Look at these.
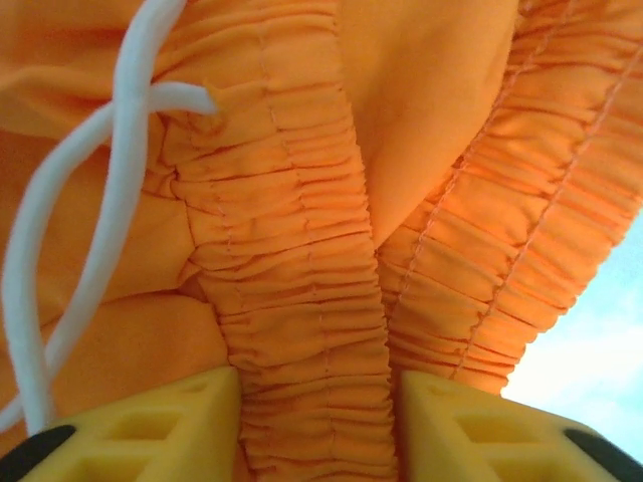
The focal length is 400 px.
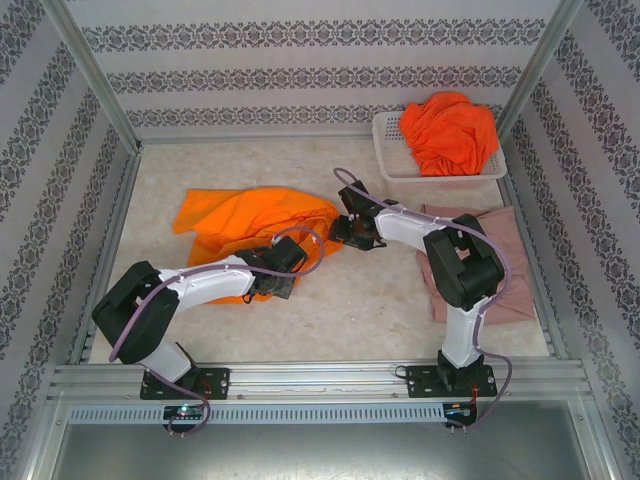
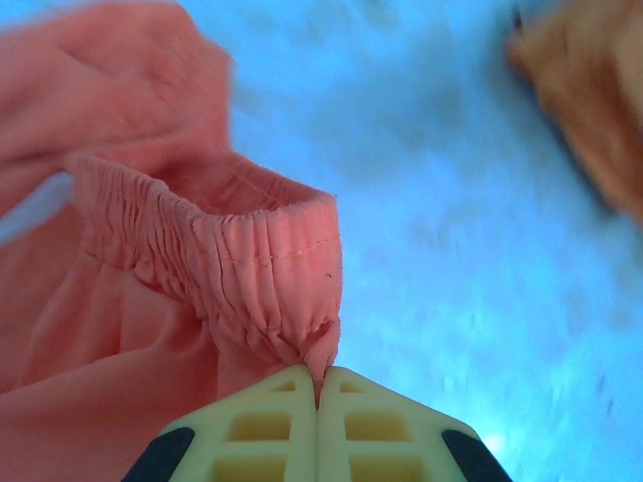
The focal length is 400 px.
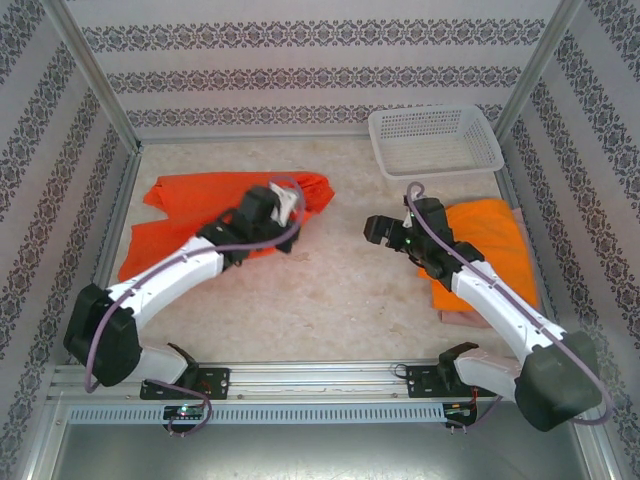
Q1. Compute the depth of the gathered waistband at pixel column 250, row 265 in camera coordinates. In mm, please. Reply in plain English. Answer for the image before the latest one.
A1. The gathered waistband at pixel column 250, row 265 appears at a camera distance of 100 millimeters.

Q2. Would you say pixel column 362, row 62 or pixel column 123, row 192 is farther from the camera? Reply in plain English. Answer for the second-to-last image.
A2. Given pixel column 362, row 62 and pixel column 123, row 192, the farther one from the lens is pixel column 362, row 62.

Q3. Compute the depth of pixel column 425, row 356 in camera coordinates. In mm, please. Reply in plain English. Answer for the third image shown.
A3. Along the camera's viewing axis, pixel column 425, row 356 is 265 millimeters out.

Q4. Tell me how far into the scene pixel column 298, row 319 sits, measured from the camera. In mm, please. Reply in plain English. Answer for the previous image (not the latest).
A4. The depth of pixel column 298, row 319 is 103 millimeters.

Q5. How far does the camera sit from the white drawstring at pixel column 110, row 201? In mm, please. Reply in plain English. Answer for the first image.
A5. The white drawstring at pixel column 110, row 201 appears at a camera distance of 75 millimeters.

